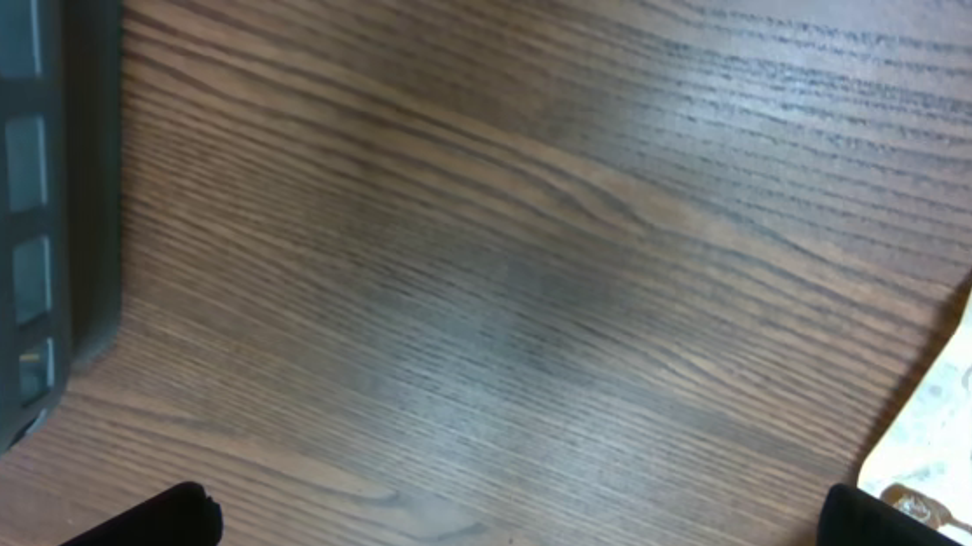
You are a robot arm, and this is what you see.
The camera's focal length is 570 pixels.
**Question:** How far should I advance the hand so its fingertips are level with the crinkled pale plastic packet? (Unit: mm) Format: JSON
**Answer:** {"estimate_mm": 81}

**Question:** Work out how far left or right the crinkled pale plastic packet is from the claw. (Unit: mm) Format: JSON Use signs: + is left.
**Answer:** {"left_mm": -158}

